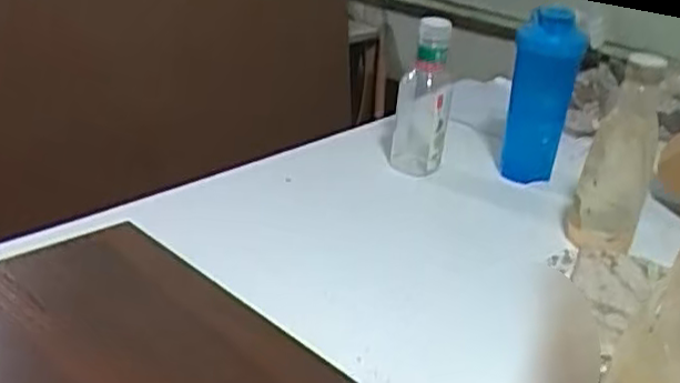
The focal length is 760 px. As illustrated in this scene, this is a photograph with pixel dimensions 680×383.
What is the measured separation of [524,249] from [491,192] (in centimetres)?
14.1

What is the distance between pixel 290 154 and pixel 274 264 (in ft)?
0.885

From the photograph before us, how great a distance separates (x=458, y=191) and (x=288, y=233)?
0.874 ft

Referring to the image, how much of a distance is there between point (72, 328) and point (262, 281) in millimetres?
617

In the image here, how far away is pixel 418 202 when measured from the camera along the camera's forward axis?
1.099m

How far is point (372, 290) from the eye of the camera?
1.261 metres

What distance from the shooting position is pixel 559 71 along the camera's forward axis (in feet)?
3.090

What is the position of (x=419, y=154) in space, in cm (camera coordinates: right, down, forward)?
(11.0, -5.0, 104.6)

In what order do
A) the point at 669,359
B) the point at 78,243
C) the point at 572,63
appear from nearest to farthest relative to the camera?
the point at 669,359 < the point at 78,243 < the point at 572,63

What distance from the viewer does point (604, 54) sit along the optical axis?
1.282 metres

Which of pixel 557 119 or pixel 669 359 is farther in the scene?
pixel 557 119

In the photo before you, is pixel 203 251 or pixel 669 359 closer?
pixel 669 359

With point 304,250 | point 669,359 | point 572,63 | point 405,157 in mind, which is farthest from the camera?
point 304,250

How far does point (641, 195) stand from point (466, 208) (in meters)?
0.296

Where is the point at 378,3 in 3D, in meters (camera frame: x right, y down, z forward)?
(0.079, -0.383, 1.562)

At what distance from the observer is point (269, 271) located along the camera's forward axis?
124.9 cm

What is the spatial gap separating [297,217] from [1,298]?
50.7cm

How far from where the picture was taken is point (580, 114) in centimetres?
111.3

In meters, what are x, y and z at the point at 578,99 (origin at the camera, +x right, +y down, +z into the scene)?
(0.340, -0.131, 1.092)

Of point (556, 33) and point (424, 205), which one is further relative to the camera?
point (424, 205)

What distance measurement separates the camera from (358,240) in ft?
3.838

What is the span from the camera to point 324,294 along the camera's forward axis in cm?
130.3

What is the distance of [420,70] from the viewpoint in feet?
2.932
